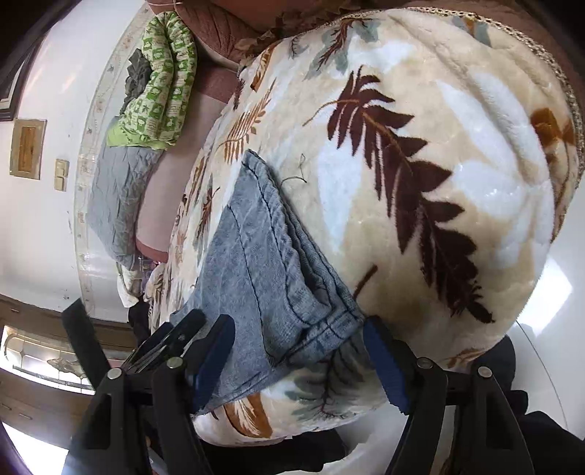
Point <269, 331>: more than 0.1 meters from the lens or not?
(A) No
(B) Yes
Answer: B
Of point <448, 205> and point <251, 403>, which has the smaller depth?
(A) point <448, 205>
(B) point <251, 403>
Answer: A
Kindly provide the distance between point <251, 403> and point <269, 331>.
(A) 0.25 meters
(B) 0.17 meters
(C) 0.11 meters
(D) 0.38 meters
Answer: C
